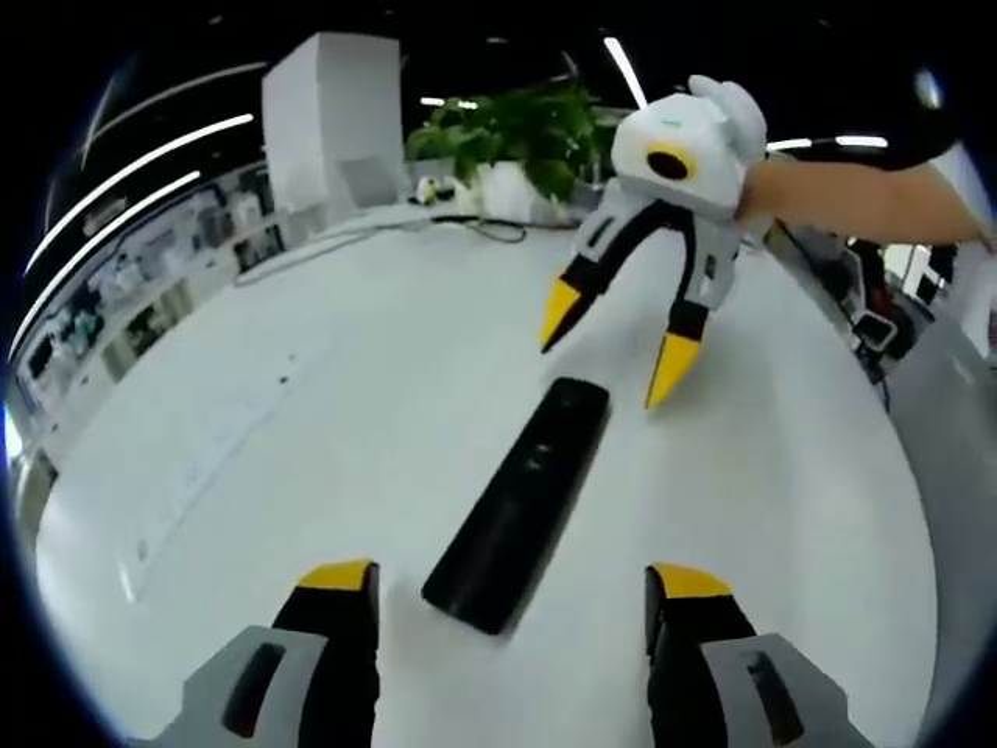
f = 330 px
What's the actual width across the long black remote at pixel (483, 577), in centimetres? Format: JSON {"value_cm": 3.9}
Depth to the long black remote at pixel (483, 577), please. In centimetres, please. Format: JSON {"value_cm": 12.0}
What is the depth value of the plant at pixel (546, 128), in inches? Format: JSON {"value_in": 15.5}
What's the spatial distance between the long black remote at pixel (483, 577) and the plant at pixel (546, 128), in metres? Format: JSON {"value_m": 0.583}
